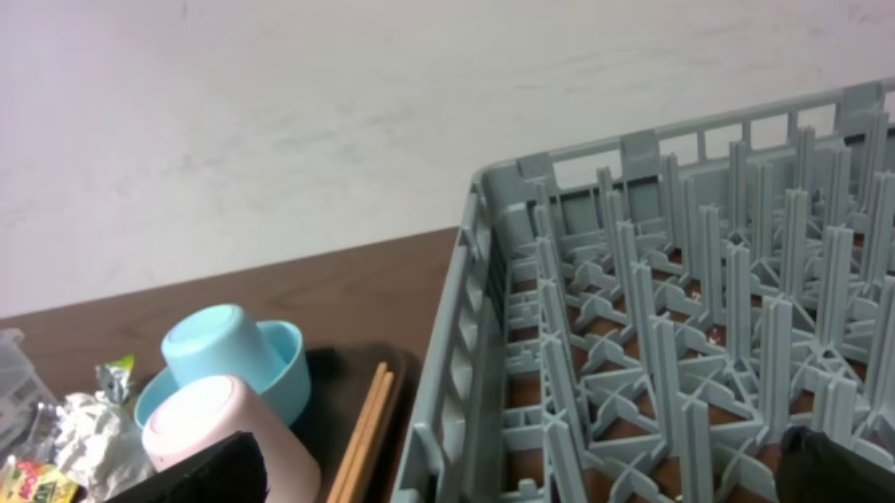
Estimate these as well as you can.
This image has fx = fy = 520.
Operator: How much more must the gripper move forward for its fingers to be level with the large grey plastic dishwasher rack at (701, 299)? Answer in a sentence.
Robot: Along the tool axis, the large grey plastic dishwasher rack sits beyond the tool tip by 272 mm.
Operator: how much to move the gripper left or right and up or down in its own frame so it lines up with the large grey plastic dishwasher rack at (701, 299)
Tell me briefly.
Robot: Move the gripper 139 mm right and 96 mm down.
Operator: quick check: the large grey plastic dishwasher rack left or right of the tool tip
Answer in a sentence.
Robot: Relative to my fingers, the large grey plastic dishwasher rack is on my right.
